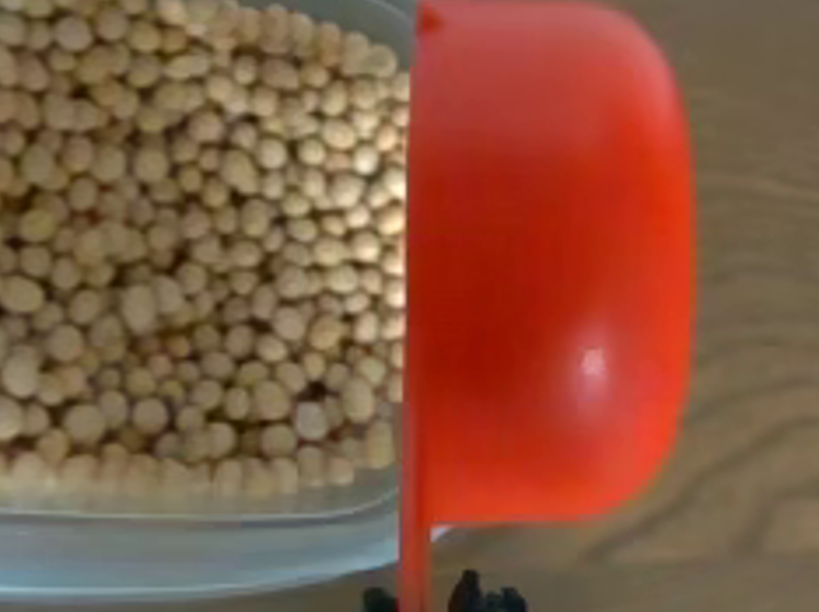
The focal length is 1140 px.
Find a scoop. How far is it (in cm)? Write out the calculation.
Location: (554, 204)
Edges: (408, 326), (691, 331)
Size in the image = sqrt((691 - 408)^2 + (331 - 326)^2) = 283 px
Physical size ≈ 2.5 cm
Distance from the camera = focal length * physical size / size in the image = 1140 * 2.5 / 283 = 10.1 cm
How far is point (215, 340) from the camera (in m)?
0.211
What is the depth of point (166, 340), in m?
0.206
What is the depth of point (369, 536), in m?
0.205
